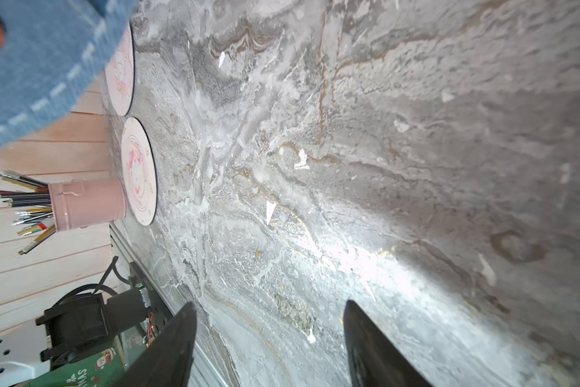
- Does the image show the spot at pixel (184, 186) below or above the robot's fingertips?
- above
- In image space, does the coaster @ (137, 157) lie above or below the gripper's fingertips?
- above
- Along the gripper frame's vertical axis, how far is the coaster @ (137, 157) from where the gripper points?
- 3.5 cm down
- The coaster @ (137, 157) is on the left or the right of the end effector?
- left
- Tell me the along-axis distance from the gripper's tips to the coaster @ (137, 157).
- 30.5 cm
